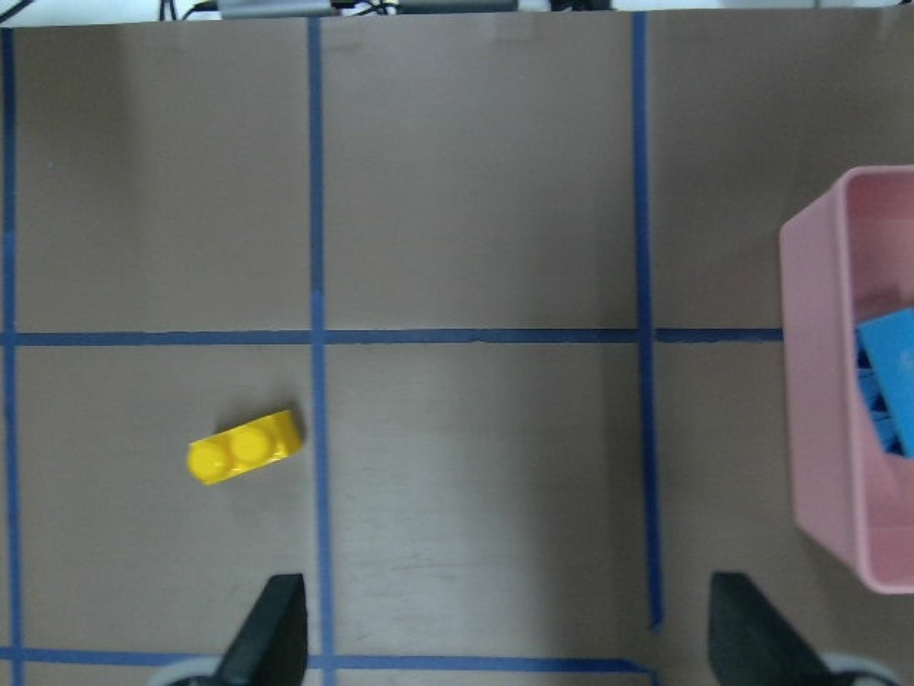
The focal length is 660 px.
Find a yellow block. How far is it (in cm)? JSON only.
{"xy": [267, 439], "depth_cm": 44.5}
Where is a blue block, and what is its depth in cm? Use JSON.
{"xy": [887, 336], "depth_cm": 43.7}
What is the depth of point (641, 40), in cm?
48.7
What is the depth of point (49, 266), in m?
0.506
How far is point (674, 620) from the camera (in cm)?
47.6
